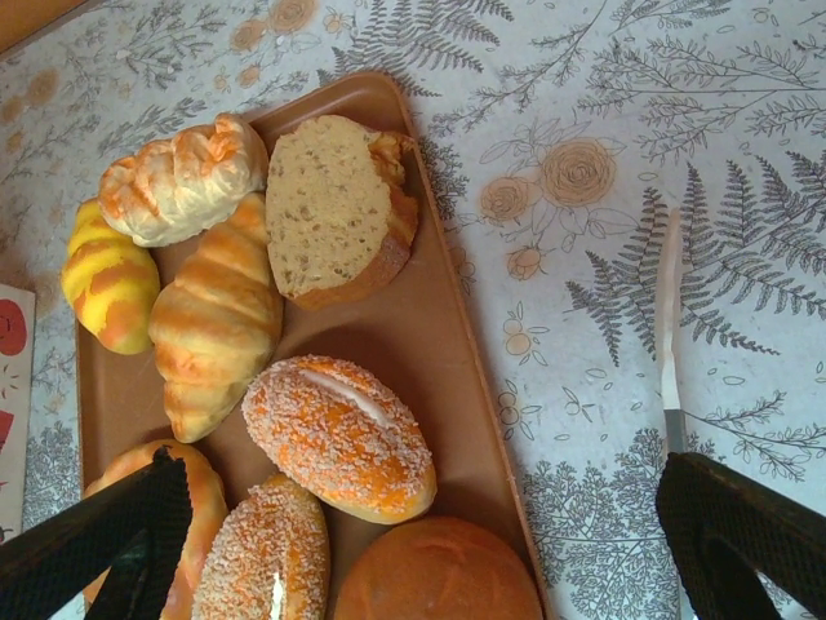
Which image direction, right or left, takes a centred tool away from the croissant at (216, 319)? Right.
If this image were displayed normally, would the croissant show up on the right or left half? Left.
